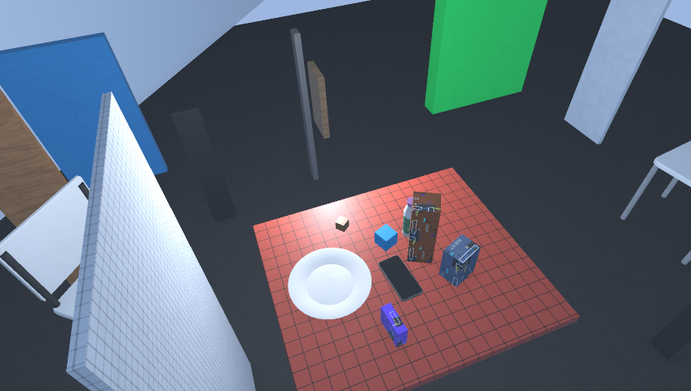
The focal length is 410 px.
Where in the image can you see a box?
[459, 260]

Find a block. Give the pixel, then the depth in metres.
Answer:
(341,223), 1.291 metres

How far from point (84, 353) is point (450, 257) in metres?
0.846

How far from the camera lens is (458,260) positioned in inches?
42.19

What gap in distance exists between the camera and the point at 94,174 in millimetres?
720

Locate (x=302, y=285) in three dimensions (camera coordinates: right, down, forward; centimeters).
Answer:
(-12.2, 25.7, 116.4)

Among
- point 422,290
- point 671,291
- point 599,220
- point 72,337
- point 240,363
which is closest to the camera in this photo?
point 72,337

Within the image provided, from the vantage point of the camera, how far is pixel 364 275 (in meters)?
1.170

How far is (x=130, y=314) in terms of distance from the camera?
0.658 metres

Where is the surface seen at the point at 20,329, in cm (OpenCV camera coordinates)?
(-172.5, 71.2, 216.7)

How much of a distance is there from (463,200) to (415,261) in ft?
1.020

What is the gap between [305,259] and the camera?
1217 mm

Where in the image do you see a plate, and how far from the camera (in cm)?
(329,283), 116.8 cm

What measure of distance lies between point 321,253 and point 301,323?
0.736 feet

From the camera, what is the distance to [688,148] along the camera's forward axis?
2.242 metres

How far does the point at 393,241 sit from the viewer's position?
4.086ft

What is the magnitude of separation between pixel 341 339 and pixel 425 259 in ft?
1.106

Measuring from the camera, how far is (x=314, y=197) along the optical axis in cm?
276.4

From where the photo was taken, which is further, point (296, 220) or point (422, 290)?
point (296, 220)

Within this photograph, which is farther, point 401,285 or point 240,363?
point 240,363
